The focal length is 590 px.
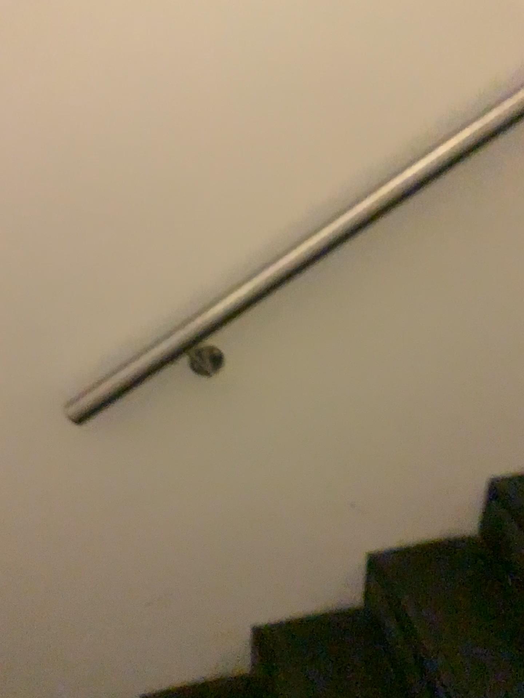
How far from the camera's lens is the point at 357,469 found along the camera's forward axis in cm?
122

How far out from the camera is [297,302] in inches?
39.9

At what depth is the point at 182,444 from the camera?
1.09m

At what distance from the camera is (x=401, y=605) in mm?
1207

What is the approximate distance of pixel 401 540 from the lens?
1358 mm

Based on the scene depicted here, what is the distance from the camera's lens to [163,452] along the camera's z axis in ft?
3.57

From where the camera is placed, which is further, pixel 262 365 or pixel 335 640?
pixel 335 640

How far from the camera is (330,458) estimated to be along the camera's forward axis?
1189 mm

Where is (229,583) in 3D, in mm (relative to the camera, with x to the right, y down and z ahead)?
(-69, 530, 1290)

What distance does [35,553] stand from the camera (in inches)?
44.3

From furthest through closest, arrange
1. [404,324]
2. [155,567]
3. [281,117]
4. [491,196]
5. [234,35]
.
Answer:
1. [155,567]
2. [404,324]
3. [491,196]
4. [281,117]
5. [234,35]

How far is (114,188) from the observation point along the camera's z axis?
86 cm

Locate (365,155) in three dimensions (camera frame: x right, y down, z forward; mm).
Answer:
(164, -292, 926)

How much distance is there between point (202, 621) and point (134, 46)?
3.79 feet

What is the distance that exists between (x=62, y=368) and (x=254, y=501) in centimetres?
48

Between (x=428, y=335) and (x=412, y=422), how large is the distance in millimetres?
201

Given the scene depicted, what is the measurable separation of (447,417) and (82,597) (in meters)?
0.83

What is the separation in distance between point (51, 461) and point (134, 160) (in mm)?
543

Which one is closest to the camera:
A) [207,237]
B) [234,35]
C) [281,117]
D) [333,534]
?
[234,35]

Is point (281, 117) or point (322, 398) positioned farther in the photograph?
point (322, 398)

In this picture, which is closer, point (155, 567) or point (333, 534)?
point (155, 567)

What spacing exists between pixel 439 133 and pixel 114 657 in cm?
125

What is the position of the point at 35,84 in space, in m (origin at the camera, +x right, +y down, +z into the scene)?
(-0.30, -0.34, 0.78)
